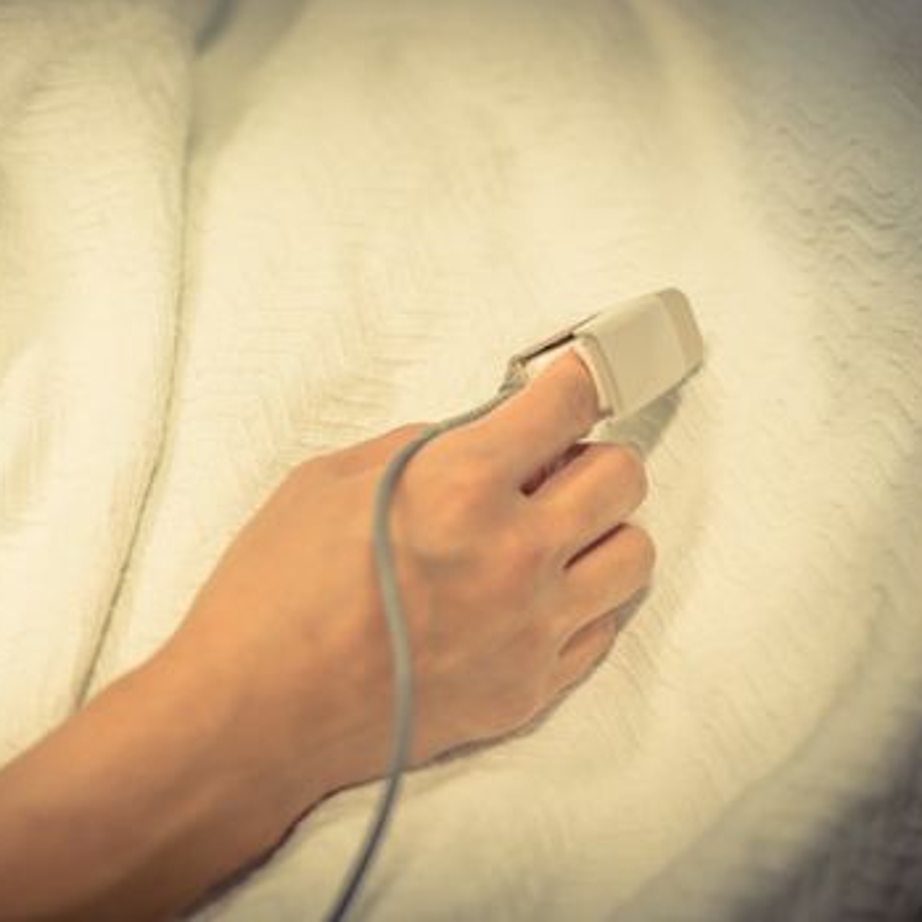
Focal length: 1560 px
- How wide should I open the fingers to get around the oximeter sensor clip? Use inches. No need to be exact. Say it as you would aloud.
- One inch.
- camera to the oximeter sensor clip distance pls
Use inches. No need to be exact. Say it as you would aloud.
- Sixteen inches.
